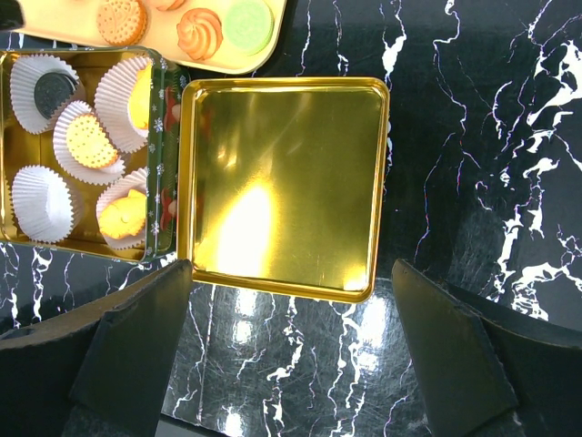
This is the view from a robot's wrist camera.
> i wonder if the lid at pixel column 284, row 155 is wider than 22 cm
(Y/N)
N.
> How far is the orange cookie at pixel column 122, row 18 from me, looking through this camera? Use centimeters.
31.2
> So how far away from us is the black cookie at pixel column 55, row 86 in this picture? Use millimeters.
331
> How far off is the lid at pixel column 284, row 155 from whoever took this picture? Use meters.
0.300
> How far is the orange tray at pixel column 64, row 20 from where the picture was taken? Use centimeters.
34.1
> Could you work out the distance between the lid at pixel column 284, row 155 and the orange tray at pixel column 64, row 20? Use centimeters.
25.9
